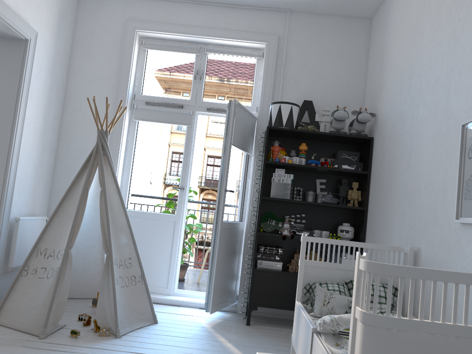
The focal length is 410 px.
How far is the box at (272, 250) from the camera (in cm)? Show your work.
Opposite edges: (258, 248), (283, 251)
Physical span ≈ 22.0 cm
Span in pixels = √((283 - 258)² + (251 - 248)²) = 25 px
Distance from the camera = focal length · physical span / span in pixels = 410 · 22.0 / 25 = 360.8 cm
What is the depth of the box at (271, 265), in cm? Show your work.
Opposite edges: (257, 264), (282, 266)
Physical span ≈ 22.2 cm
Span in pixels = √((282 - 257)² + (266 - 264)²) = 25 px
Distance from the camera = focal length · physical span / span in pixels = 410 · 22.2 / 25 = 364.1 cm
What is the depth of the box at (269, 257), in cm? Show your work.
Opposite edges: (256, 256), (281, 258)
Physical span ≈ 22.0 cm
Span in pixels = √((281 - 256)² + (258 - 256)²) = 25 px
Distance from the camera = focal length · physical span / span in pixels = 410 · 22.0 / 25 = 360.8 cm
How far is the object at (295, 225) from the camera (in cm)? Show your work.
Opposite edges: (284, 220), (306, 220)
Physical span ≈ 19.6 cm
Span in pixels = 306 - 284 = 22 px
Distance from the camera = focal length · physical span / span in pixels = 410 · 19.6 / 22 = 365.3 cm
